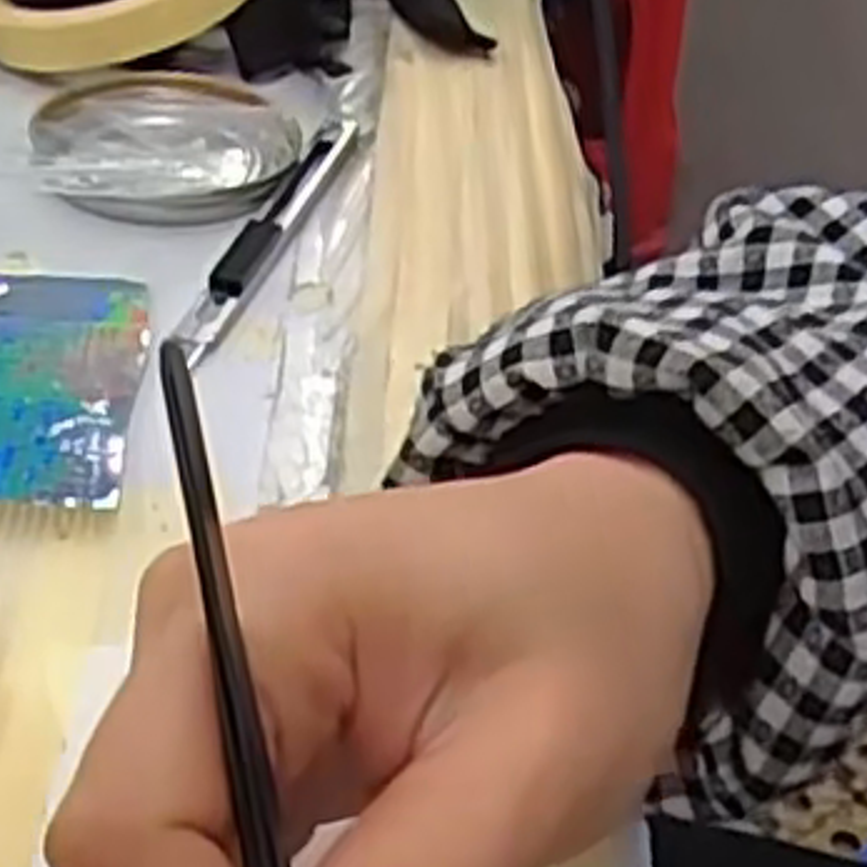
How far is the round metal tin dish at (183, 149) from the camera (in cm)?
43.7
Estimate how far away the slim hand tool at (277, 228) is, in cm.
41.2
